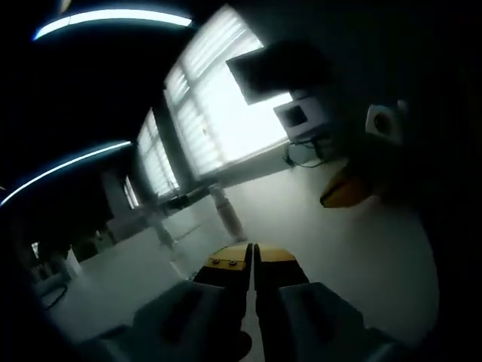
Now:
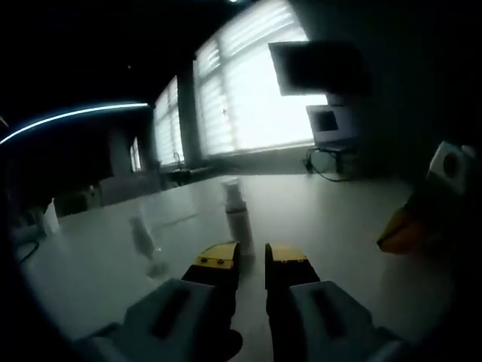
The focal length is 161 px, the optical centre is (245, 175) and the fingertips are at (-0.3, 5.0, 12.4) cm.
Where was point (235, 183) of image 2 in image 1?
[217, 187]
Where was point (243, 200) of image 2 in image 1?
[225, 197]
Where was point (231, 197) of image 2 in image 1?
[217, 200]
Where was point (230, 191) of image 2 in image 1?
[215, 193]
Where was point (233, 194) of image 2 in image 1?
[216, 194]
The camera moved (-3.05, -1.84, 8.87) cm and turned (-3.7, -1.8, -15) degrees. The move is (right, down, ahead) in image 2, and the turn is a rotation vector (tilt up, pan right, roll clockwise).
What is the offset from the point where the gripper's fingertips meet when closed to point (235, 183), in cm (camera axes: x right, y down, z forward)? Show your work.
Same point in image 1: (217, 187)
Lens distortion: small
With the camera's turn undone = (217, 187) rotated by (3.7, 1.8, 15) degrees = (221, 170)
Disparity in x = 221 - 235 = -14 px
Pixels from centre = 221 - 245 = -24 px
Depth = (focal length * move right - pixels from centre * move ahead) / disparity = (161 * (-3.05) - (-24) * 8.87) / (-14) = (-491.05 - (-212.88)) / (-14) = -278.17 / (-14) = 19.9 cm
Right of the camera = (x - centre x) * depth / focal length = (235 - 245) * 19.9 / 161 = -1.2 cm
Down from the camera = (y - centre y) * depth / focal length = (183 - 175) * 19.9 / 161 = 1.0 cm
Offset = (right, down, depth) - fingertips = (-1.2, 1.0, 19.9) - (-0.3, 5.0, 12.4) = (-0.9, -4.0, 7.5) cm
Would closing now pinch that exact spot? no
